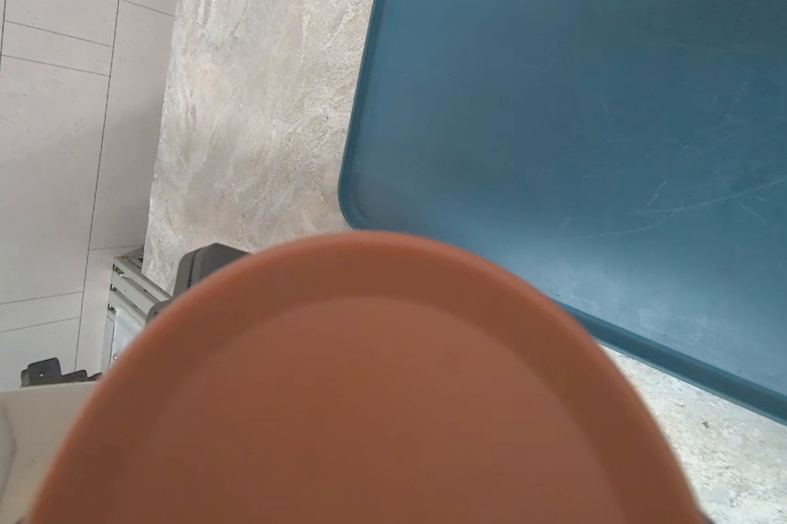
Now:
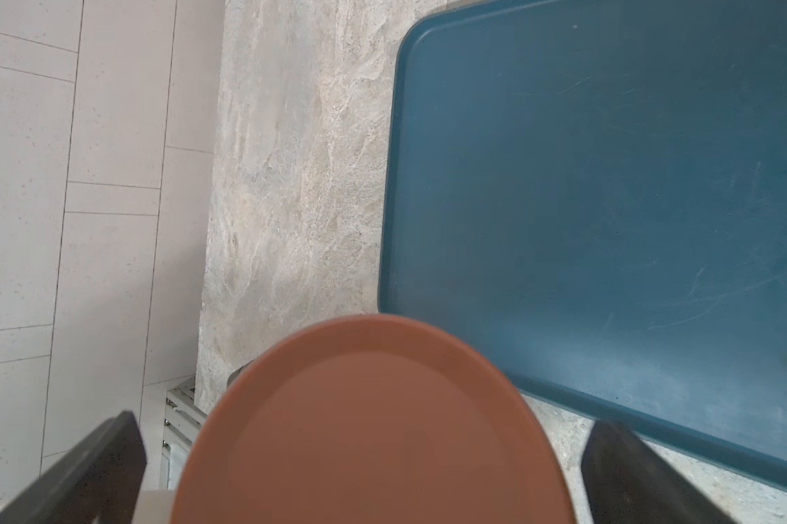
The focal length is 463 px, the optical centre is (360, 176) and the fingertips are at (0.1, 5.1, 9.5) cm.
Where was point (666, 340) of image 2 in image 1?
[615, 246]
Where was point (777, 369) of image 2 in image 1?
[713, 279]
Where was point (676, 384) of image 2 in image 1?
[616, 287]
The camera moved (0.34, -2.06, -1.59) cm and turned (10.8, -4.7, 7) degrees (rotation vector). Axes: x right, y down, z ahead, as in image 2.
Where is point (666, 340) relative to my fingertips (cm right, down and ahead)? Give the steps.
Same point in image 1: (615, 246)
Lens distortion: small, but non-square pixels can throw off triangulation
Estimated depth ≈ 27.7 cm
Right of the camera ≈ 18.4 cm
Down from the camera ≈ 9.2 cm
Offset = (right, down, depth) − fingertips = (18.4, 9.2, 27.7) − (0.1, 5.1, 9.5) = (18.3, 4.1, 18.2) cm
Would closing now pinch that exact spot? no
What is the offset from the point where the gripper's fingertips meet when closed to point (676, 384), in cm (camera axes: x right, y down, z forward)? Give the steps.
Same point in image 1: (616, 287)
Lens distortion: small, but non-square pixels can throw off triangulation
Estimated depth ≈ 27.2 cm
Right of the camera ≈ 18.7 cm
Down from the camera ≈ 11.4 cm
Offset = (right, down, depth) − fingertips = (18.7, 11.4, 27.2) − (0.1, 5.1, 9.5) = (18.6, 6.3, 17.7) cm
Would closing now pinch that exact spot? no
